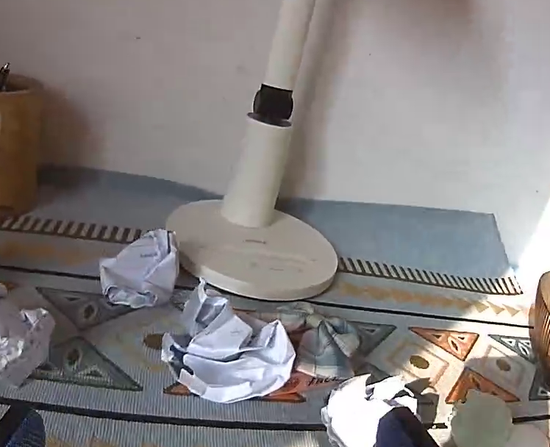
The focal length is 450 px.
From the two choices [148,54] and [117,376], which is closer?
[117,376]

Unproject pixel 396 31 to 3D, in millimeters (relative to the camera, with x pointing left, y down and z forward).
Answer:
(-135, -207, 444)

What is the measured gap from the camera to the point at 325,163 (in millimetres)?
498

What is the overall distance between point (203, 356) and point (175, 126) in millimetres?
292

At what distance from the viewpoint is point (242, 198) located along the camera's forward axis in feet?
1.355

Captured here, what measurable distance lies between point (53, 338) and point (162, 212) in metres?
0.206

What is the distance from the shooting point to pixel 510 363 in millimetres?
363

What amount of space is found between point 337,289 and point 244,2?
28.7cm

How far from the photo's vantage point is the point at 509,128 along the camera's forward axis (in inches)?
20.27

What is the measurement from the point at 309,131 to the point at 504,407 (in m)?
0.330

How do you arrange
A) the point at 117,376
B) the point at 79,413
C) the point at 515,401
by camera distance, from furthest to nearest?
the point at 515,401, the point at 117,376, the point at 79,413

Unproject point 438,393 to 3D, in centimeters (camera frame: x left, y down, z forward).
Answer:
(-12.4, 11.9, 30.1)

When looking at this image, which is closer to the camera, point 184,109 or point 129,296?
point 129,296

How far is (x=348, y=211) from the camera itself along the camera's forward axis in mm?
515

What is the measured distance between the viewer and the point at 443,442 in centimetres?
25.6

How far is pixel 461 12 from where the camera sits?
0.443 metres

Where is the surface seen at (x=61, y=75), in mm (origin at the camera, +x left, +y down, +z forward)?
(208, -157, 404)

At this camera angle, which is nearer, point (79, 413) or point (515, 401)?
point (79, 413)

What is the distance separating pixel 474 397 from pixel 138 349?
22.4cm

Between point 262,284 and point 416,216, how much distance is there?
27.1 centimetres

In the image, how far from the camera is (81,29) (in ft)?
1.276

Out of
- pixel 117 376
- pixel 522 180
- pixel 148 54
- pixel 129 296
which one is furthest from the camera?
pixel 522 180

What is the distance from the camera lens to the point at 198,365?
22.0cm
